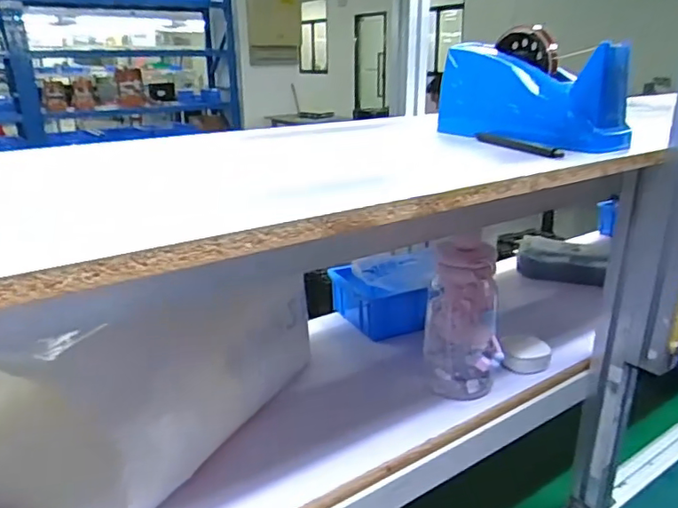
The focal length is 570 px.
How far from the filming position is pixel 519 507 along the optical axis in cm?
76.3

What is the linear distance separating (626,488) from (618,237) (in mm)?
434

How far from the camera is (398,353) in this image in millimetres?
728

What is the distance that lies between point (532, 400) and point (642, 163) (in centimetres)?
29.5

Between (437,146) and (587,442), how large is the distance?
41.8 centimetres

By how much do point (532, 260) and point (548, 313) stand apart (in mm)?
92

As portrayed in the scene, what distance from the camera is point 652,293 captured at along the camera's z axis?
2.011ft

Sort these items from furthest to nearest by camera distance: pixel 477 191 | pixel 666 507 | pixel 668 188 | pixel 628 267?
pixel 666 507 → pixel 628 267 → pixel 668 188 → pixel 477 191

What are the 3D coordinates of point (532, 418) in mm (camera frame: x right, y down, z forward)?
(230, 195, 676)

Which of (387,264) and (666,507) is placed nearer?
(387,264)

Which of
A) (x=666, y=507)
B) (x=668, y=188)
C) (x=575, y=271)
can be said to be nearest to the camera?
(x=668, y=188)

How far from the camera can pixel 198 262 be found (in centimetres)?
31.1

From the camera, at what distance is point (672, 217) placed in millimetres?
573

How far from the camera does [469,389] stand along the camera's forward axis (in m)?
0.617

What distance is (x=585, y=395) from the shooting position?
0.697m

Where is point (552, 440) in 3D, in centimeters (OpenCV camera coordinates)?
(27.9, 24.3, 74.7)

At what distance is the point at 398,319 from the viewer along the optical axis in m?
0.739

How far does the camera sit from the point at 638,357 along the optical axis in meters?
0.646

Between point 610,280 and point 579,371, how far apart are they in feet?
0.410

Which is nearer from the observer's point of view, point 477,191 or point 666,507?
point 477,191

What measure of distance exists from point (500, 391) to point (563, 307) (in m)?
0.271

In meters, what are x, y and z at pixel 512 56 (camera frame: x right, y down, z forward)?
(0.187, -0.212, 0.614)
